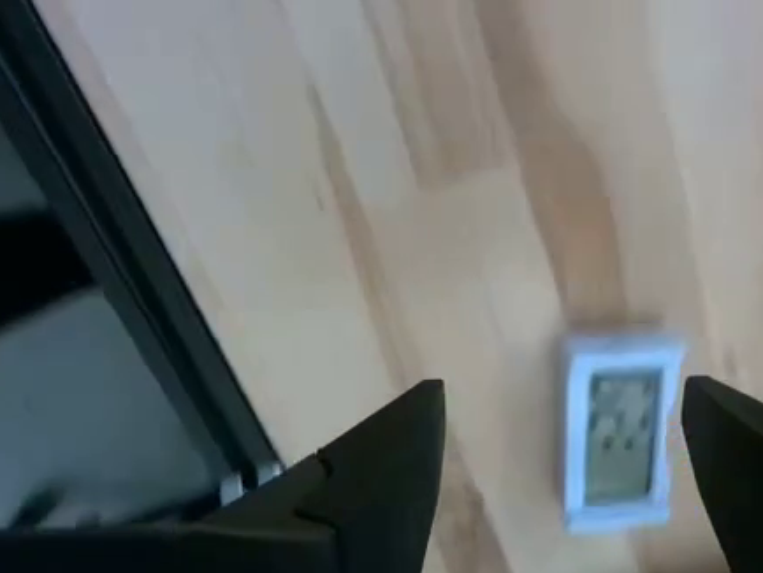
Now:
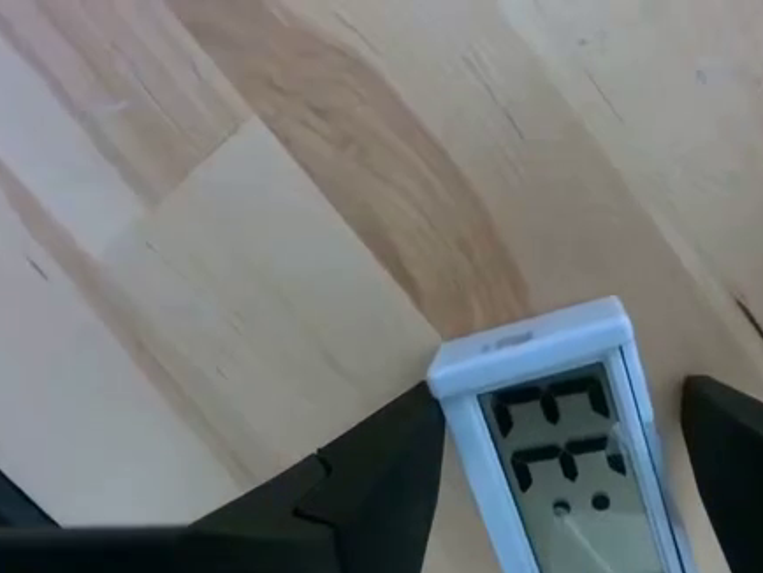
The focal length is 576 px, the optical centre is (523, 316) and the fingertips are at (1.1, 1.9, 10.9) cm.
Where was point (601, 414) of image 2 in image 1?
[646, 398]
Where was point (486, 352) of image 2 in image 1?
[604, 352]
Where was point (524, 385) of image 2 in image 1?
[615, 374]
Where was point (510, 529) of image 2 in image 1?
[579, 450]
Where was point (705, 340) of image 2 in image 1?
[698, 350]
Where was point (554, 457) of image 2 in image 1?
[612, 416]
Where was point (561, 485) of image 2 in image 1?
[611, 432]
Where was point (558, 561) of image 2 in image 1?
[594, 474]
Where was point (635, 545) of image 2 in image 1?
[638, 472]
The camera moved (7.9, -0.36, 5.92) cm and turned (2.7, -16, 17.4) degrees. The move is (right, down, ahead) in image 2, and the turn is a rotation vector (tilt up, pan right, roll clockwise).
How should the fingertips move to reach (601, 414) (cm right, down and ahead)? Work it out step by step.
In image 1: (646, 398)
Lens distortion: small
Corrected for the turn = (646, 398) rotated by (-2.7, 16, -17.4) degrees = (856, 365)
Parallax in x = 856 - 601 = 255 px
Pixels from centre = 856 - 523 = 333 px
Depth = (focal length * move right - pixels from centre * move ahead) / parallax = (576 * 7.9 - 333 * 5.92) / 255 = (4550.4 - 1971.36) / 255 = 2579.04 / 255 = 10.1 cm
Right of the camera = (x - centre x) * depth / focal length = (601 - 523) * 10.1 / 576 = 1.4 cm
Down from the camera = (y - centre y) * depth / focal length = (414 - 316) * 10.1 / 576 = 1.7 cm
From the fingertips = (right, down, depth) - fingertips = (1.4, 1.7, 10.1) - (1.1, 1.9, 10.9) = (0.3, -0.2, -0.8) cm
Between the fingers? yes
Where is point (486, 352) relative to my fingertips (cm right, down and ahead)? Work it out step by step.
In image 1: (604, 352)
Lens distortion: small
Corrected for the turn = (604, 352) rotated by (-2.7, 16, -17.4) degrees = (790, 329)
Parallax in x = 790 - 486 = 304 px
Pixels from centre = 790 - 523 = 267 px
Depth = (focal length * move right - pixels from centre * move ahead) / parallax = (576 * 7.9 - 267 * 5.92) / 304 = (4550.4 - 1580.64) / 304 = 2969.76 / 304 = 9.8 cm
Right of the camera = (x - centre x) * depth / focal length = (486 - 523) * 9.8 / 576 = -0.6 cm
Down from the camera = (y - centre y) * depth / focal length = (352 - 316) * 9.8 / 576 = 0.6 cm
From the fingertips = (right, down, depth) - fingertips = (-0.6, 0.6, 9.8) - (1.1, 1.9, 10.9) = (-1.7, -1.3, -1.1) cm
Between the fingers? maybe
